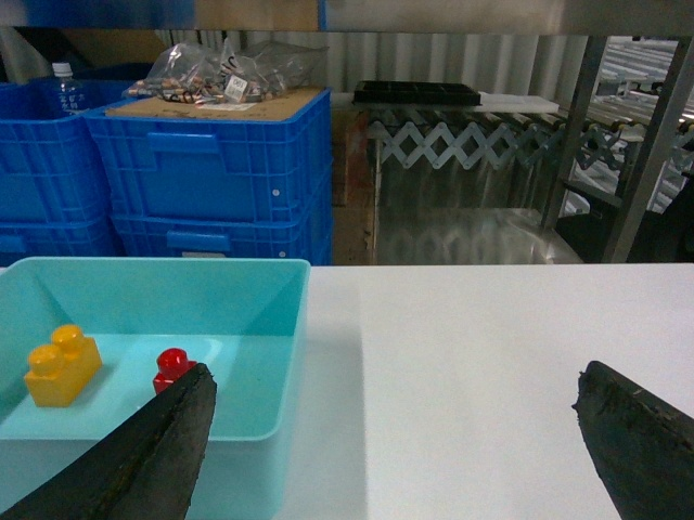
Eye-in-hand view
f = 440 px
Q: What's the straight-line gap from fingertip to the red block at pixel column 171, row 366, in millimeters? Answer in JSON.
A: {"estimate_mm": 342}
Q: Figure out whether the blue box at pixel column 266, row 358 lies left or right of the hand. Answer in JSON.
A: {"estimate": "left"}
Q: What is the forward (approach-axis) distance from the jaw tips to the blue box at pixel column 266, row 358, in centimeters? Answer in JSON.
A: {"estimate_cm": 28.7}
